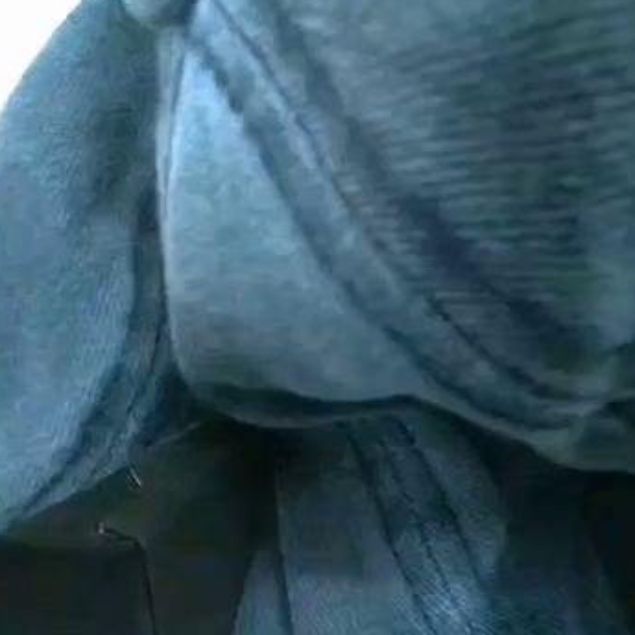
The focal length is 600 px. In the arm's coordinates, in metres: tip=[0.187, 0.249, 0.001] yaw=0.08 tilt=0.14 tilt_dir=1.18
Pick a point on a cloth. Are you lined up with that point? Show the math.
Cloth: pixel (390, 488)
Where the gripper would land: (422, 431)
Offset right in the picture ≈ -0.007 m
Offset up in the picture ≈ -0.001 m
Picture right, in the arm's axes = (cos(yaw), sin(yaw)) = (cos(0.08), sin(0.08)) = (0.997, 0.080)
Picture up, in the arm's axes = (-sin(yaw), cos(yaw)) = (-0.080, 0.997)
Move = offset right × picture right + offset up × picture up = -0.007 × (0.997, 0.080) + (-0.001) × (-0.080, 0.997) = (-0.007, -0.002) m
Goal = tip + move = (0.187, 0.249) + (-0.007, -0.002) = (0.180, 0.247) m
Distance to move = √((-0.007)² + (-0.002)²) = 0.007 m
Lined up (within 0.02 m)? 0.007 < 0.02, so yes
